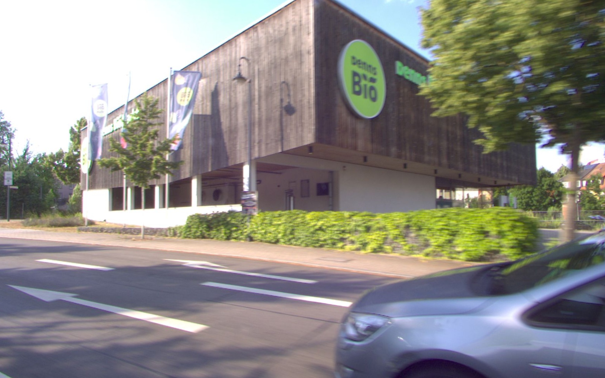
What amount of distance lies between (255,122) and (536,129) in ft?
33.1

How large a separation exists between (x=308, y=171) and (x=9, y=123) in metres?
72.0

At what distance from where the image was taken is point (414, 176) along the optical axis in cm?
2654

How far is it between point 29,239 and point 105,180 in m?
14.3

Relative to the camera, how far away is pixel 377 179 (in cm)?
2305

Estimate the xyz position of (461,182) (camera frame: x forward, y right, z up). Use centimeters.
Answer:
(3270, 1407, 56)

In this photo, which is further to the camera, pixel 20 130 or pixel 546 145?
pixel 20 130

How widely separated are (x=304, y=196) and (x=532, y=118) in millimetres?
15167

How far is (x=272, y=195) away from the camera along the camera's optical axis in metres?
24.1

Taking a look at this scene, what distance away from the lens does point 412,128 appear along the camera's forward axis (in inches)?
721

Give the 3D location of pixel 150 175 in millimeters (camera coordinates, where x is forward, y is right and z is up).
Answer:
(14516, -6113, 523)

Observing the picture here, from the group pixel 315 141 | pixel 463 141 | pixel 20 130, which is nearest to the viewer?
pixel 315 141

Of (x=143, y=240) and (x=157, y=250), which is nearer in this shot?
(x=157, y=250)

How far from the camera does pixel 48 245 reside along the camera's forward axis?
13002 millimetres

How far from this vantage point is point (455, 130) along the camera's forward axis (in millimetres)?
22001

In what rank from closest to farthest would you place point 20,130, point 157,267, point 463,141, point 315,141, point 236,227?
point 157,267
point 315,141
point 236,227
point 463,141
point 20,130

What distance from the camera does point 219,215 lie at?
1474 cm

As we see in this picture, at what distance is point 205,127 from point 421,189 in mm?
16646

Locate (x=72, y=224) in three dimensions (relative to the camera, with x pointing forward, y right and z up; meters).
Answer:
(22.91, -14.76, -2.22)

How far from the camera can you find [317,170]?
21.5 meters

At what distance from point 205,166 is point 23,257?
9197mm

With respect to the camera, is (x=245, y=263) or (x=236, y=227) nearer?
(x=245, y=263)

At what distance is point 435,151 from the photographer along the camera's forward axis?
65.7ft
